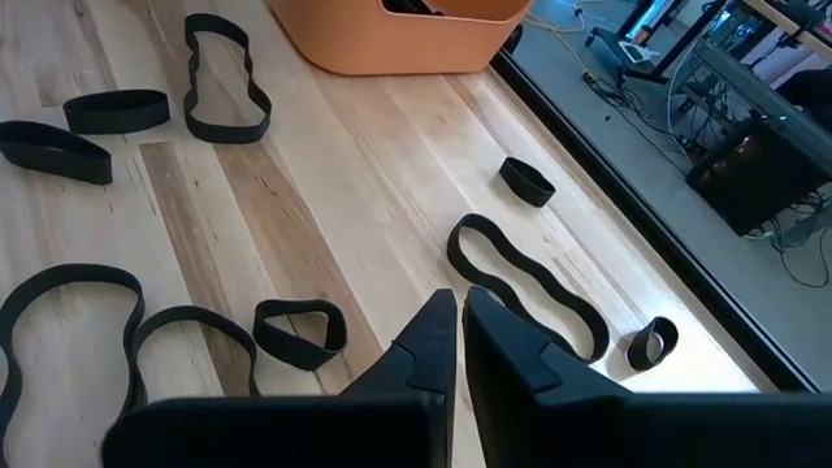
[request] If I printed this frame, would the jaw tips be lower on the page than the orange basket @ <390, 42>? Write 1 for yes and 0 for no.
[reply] 1
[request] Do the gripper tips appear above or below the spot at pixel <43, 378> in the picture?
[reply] above
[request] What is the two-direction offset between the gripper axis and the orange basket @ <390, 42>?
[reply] 4.1 cm to the left; 8.5 cm up
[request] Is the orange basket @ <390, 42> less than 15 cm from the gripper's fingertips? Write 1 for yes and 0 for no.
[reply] 0
